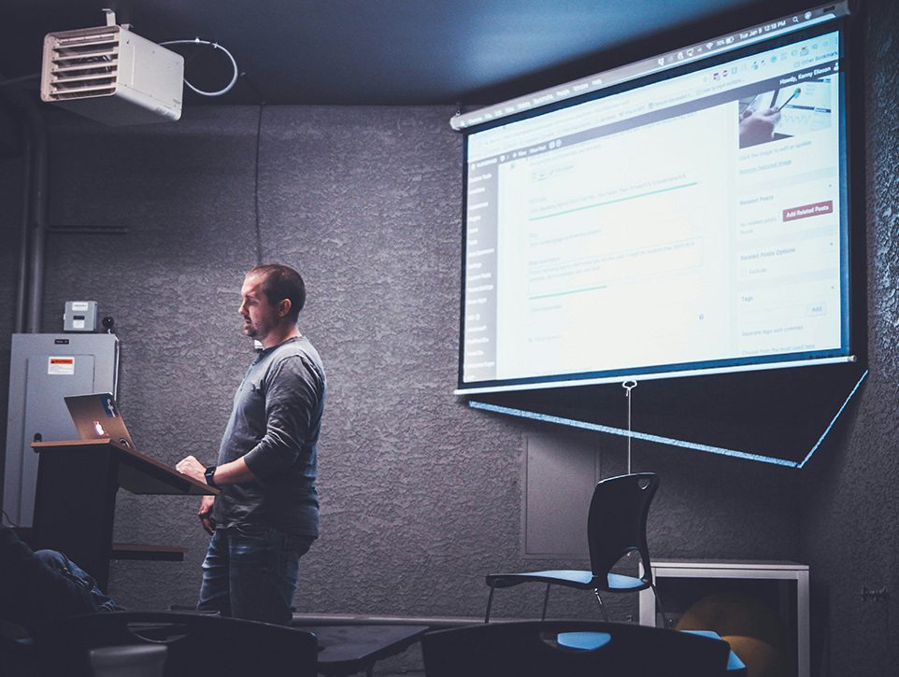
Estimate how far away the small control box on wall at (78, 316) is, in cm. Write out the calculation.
Edges: (62, 317), (98, 317)
Actual size ~ 16.4 cm
Size in pixels = 98 - 62 = 36 px
Focal length ~ 970 px
Distance = focal length * actual size / size in pixels = 970 * 16.4 / 36 = 441.9 cm
